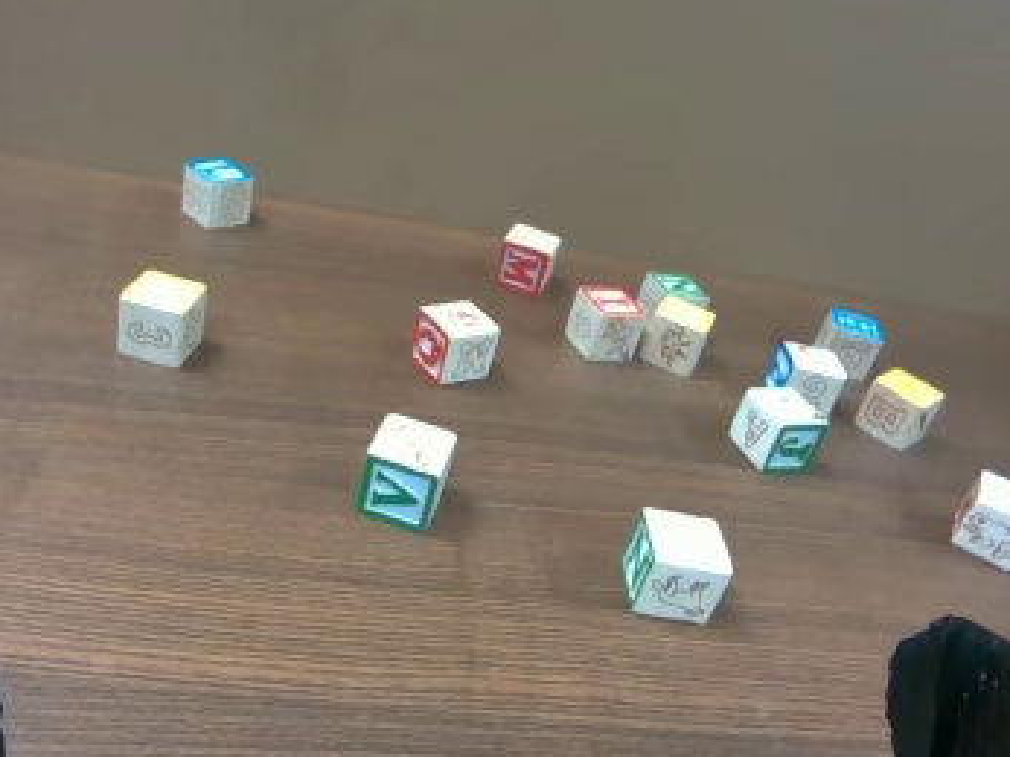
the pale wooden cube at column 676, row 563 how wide 40 mm
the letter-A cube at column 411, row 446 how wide 30 mm
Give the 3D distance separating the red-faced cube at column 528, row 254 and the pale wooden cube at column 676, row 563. 255 mm
